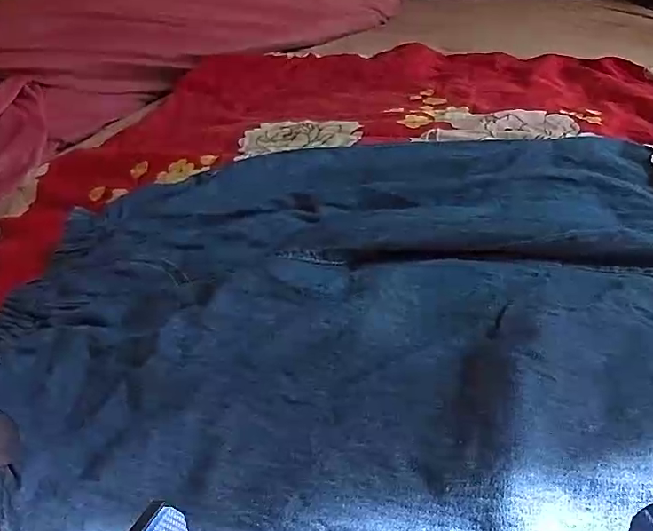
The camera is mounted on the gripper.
Q: am i right that the point at <456, 98> is further from camera than the point at <280, 406>
Yes or no?
A: Yes
Q: Could you estimate how far the point at <431, 180> is from the camera?
A: Approx. 368 millimeters
Q: In this picture, how far from the camera is the point at <600, 427>?
A: Approx. 186 millimeters
Q: From this vantage point, how far off is the point at <530, 323>?
A: Approx. 231 millimeters
Q: Give me the range from the camera to the point at <505, 512>.
A: Approx. 166 millimeters
Q: How far back from the lens is the point at <446, 472>?
A: Approx. 187 millimeters
Q: What is the distance between the point at <280, 406> and the point at <530, 323>, measured point to point?
A: Approx. 117 millimeters
